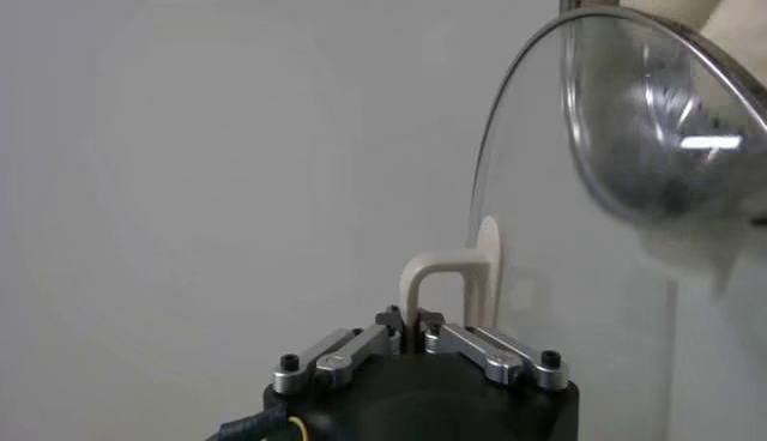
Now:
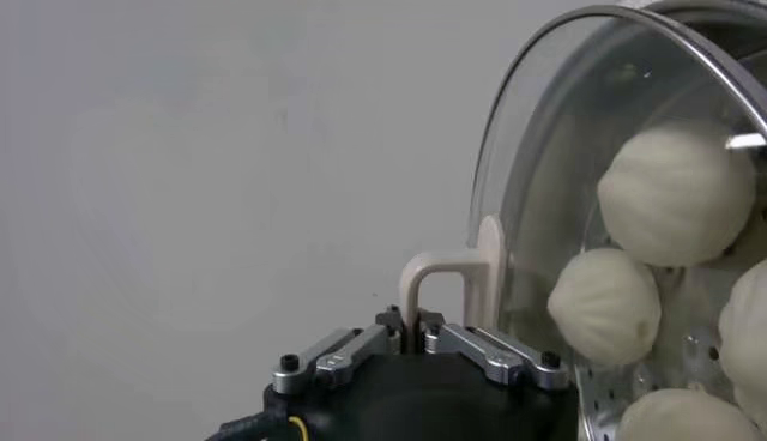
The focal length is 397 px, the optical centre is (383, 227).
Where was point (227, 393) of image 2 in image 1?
[323, 227]
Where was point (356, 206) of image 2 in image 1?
[419, 35]
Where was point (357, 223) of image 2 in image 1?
[422, 51]
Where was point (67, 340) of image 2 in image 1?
[187, 197]
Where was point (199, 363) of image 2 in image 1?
[296, 203]
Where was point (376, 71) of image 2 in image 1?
out of view
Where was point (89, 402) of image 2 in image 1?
[211, 247]
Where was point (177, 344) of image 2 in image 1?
[276, 188]
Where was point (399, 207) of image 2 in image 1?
[461, 29]
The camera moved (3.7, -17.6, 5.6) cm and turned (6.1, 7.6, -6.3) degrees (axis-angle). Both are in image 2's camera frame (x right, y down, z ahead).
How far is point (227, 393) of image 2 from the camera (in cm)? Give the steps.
Match in image 1: (323, 227)
Lens distortion: small
Without the rotation = (323, 227) rotated by (-6.1, -7.6, 6.3) degrees = (265, 260)
Shift in y = 260 - 393 = -133 px
Pixels from centre = 260 - 227 = 33 px
Depth = (focal length * move down - pixels from centre * move ahead) / shift = (397 * (-17.6) - 33 * 5.6) / (-133) = (-6987.2 - 184.8) / (-133) = -7172 / (-133) = 53.9 cm
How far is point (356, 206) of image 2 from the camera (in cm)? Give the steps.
Match in image 1: (419, 35)
Lens distortion: small
Without the rotation = (419, 35) rotated by (-6.1, -7.6, 6.3) degrees = (383, 88)
Shift in y = 88 - 206 = -118 px
Pixels from centre = 88 - 227 = -139 px
Depth = (focal length * move down - pixels from centre * move ahead) / shift = (397 * (-17.6) - (-139) * 5.6) / (-118) = (-6987.2 - (-778.4)) / (-118) = -6208.8 / (-118) = 52.6 cm
